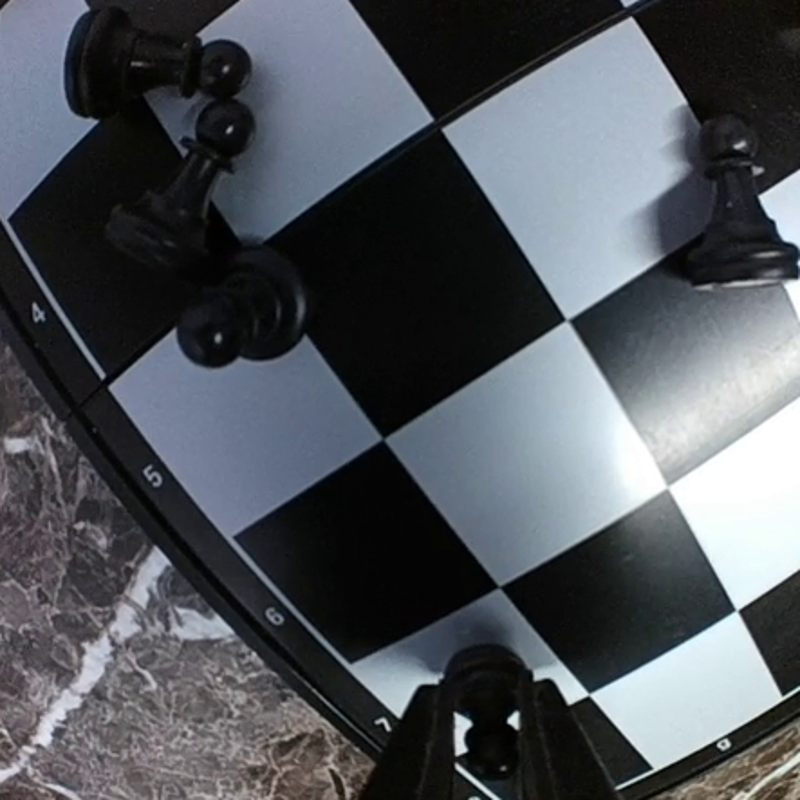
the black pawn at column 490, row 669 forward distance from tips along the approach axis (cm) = 0.5
